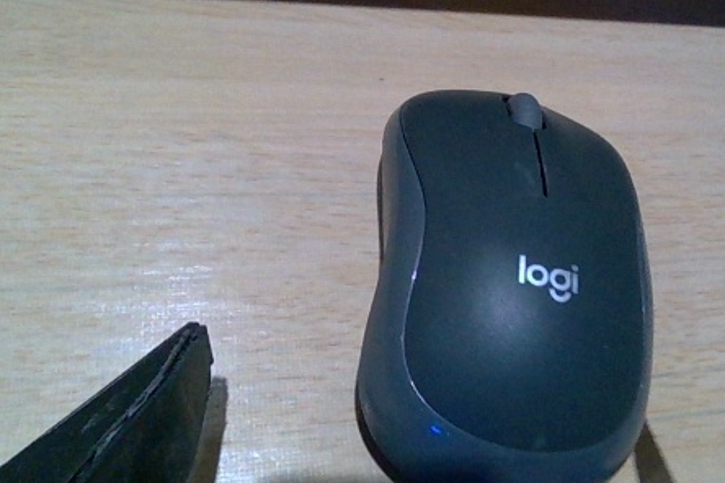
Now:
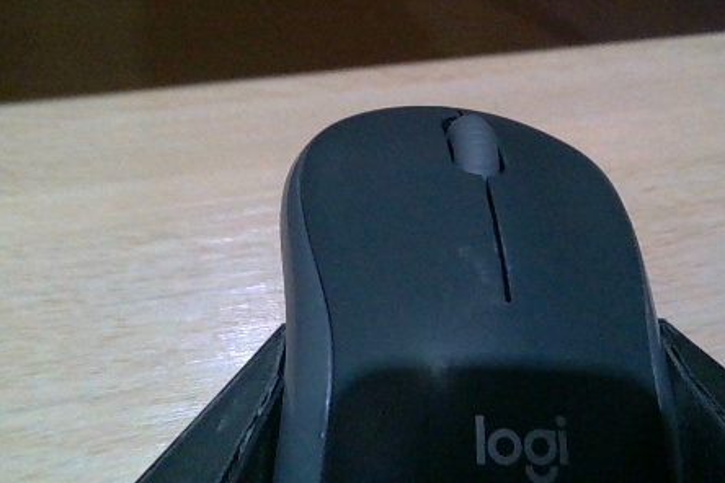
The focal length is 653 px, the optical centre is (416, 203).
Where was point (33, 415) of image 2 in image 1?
[81, 295]
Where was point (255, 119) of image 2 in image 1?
[318, 40]
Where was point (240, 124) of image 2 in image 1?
[303, 42]
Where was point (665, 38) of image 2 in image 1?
[705, 25]
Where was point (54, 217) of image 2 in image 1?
[106, 104]
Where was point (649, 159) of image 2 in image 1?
[694, 129]
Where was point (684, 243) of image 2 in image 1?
out of view
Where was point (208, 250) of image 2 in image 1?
[269, 156]
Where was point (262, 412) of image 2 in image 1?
on the gripper
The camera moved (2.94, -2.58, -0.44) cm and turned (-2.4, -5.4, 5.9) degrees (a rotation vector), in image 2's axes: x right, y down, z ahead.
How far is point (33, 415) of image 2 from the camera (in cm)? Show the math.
Same point in image 1: (81, 295)
Lens distortion: small
Without the rotation = (81, 295) rotated by (2.4, 5.4, -5.9) degrees = (166, 293)
Disparity in x = 166 - 33 = 133 px
Pixels from centre = 166 - 416 = -250 px
Depth = (focal length × move right - pixels from centre × move ahead) / disparity = (653 × 2.94 - (-250) × (-0.44)) / 133 = (1919.82 - 110) / 133 = 1809.82 / 133 = 13.6 cm
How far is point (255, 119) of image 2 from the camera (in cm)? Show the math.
Same point in image 1: (318, 40)
Lens distortion: small
Without the rotation = (318, 40) rotated by (2.4, 5.4, -5.9) degrees = (362, 20)
Disparity in x = 362 - 255 = 107 px
Pixels from centre = 362 - 416 = -54 px
Depth = (focal length × move right - pixels from centre × move ahead) / disparity = (653 × 2.94 - (-54) × (-0.44)) / 107 = (1919.82 - 23.76) / 107 = 1896.06 / 107 = 17.7 cm
